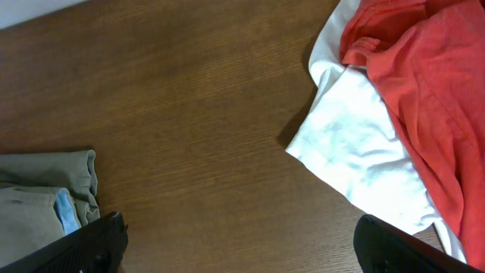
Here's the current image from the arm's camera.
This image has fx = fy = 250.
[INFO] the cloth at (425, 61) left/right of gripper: right
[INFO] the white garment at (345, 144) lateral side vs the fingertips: right
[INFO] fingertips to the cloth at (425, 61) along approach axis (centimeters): 14
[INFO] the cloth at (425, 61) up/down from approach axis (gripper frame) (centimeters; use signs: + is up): 4
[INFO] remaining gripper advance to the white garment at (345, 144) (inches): 5
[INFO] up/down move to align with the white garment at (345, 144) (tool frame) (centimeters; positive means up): -3
